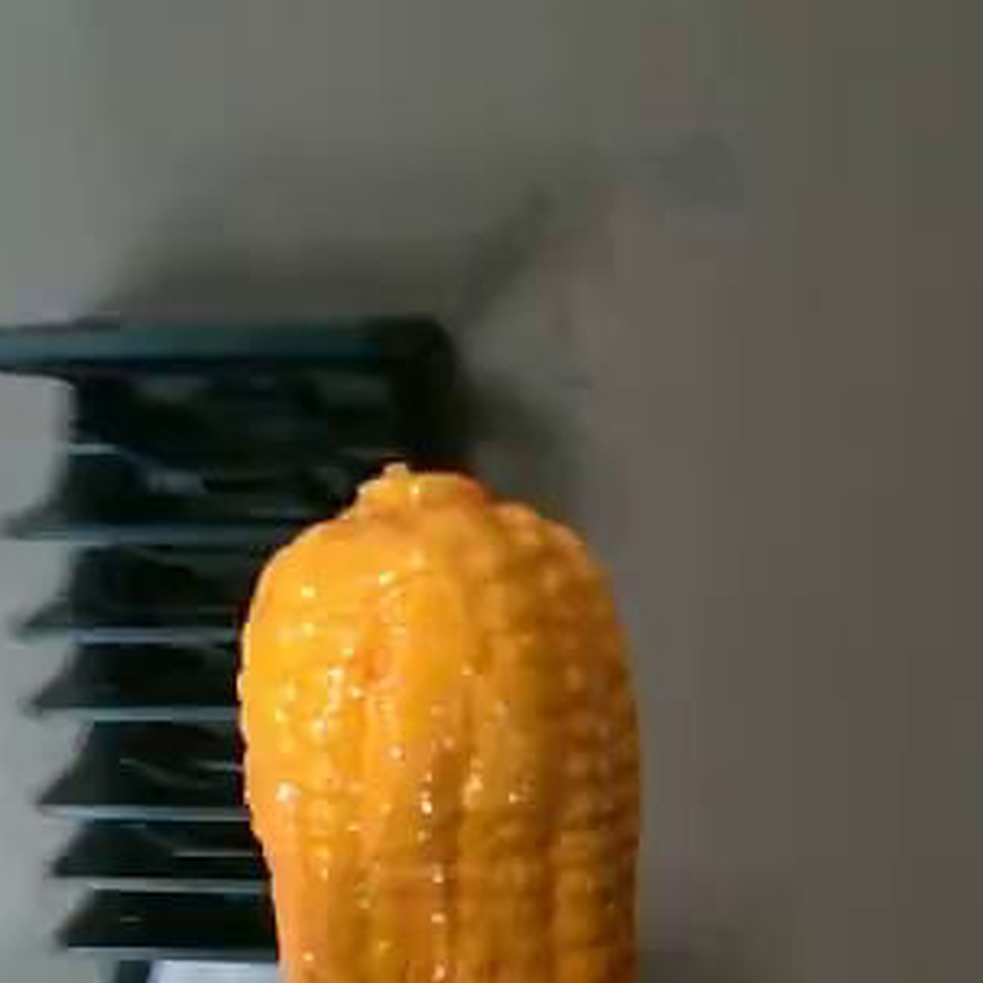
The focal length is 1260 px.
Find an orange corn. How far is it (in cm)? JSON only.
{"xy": [449, 815], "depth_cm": 12.7}
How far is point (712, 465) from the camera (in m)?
0.399
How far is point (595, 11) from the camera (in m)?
0.366
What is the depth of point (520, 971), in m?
0.129
